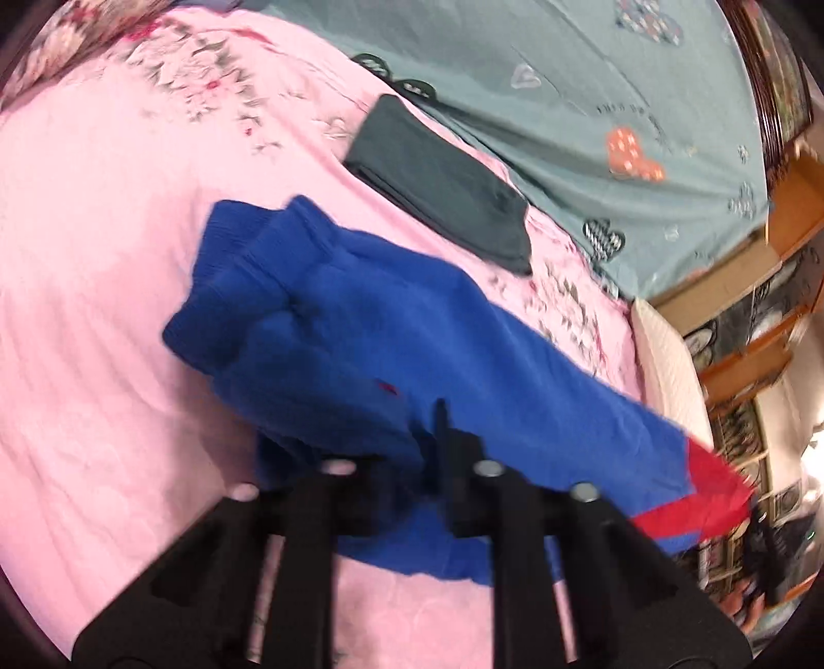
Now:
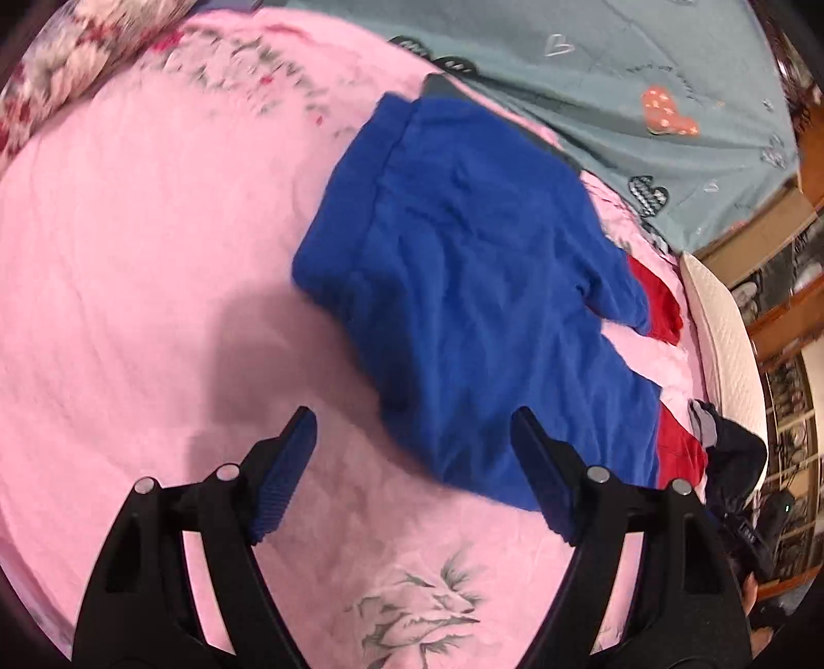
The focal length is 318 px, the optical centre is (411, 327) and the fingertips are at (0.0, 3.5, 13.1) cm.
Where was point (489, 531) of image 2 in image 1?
[353, 590]
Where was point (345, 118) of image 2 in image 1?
[276, 132]
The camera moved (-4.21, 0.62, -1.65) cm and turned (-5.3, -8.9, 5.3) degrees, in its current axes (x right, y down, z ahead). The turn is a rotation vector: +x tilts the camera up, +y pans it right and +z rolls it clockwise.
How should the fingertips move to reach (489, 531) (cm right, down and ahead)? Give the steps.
Match in image 1: (353, 590)
Lens distortion: too large to triangulate
Depth by eye ≈ 15.1 cm
Right of the camera ≈ 4.5 cm
Down from the camera ≈ 11.8 cm
Offset = (right, down, depth) − fingertips = (4.5, 11.8, 15.1) − (0.0, 3.5, 13.1) = (4.5, 8.3, 2.0) cm
Between the fingers? no
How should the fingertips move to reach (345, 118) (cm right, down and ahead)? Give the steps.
Match in image 1: (276, 132)
Lens distortion: too large to triangulate
Depth by eye ≈ 24.2 cm
Right of the camera ≈ -6.1 cm
Down from the camera ≈ -19.2 cm
Offset = (right, down, depth) − fingertips = (-6.1, -19.2, 24.2) − (0.0, 3.5, 13.1) = (-6.1, -22.7, 11.1) cm
Between the fingers? no
